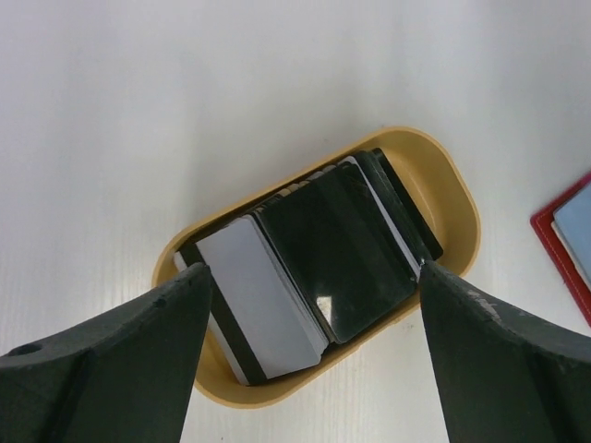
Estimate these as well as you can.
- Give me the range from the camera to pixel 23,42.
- 24.0 cm
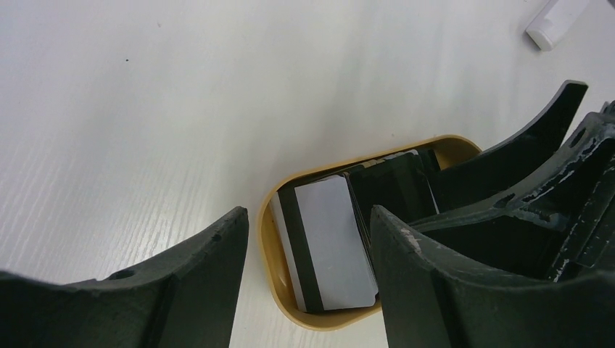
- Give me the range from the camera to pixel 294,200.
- 21.4 cm
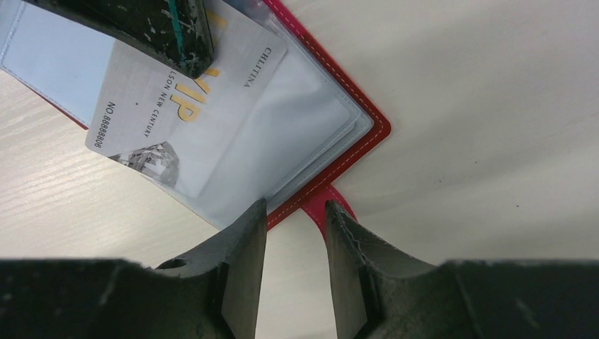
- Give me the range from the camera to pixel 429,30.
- 12.2 cm
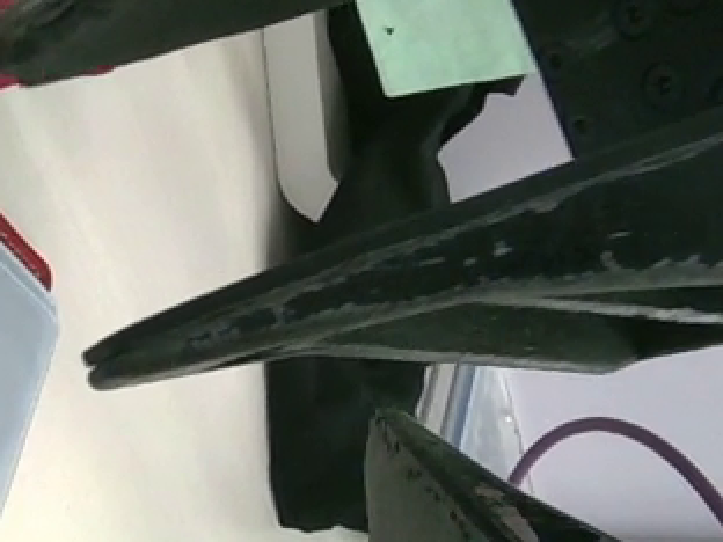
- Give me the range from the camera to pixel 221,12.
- 11.7 cm
